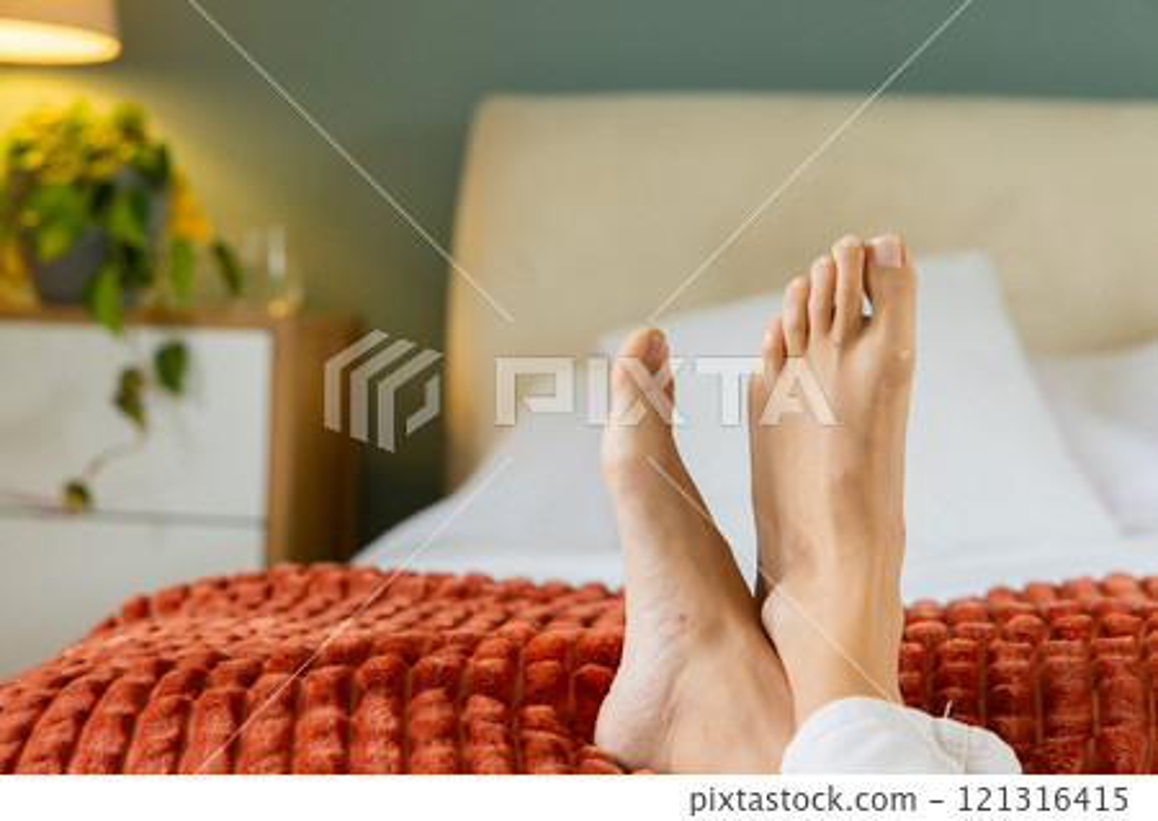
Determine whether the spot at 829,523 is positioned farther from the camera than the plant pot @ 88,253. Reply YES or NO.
NO.
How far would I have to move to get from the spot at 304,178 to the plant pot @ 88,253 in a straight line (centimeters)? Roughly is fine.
roughly 25 centimeters
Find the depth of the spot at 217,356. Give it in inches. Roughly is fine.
The depth is 84 inches.
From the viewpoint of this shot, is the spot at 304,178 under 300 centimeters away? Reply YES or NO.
YES.
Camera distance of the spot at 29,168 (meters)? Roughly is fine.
It's roughly 2.15 meters from the lens.
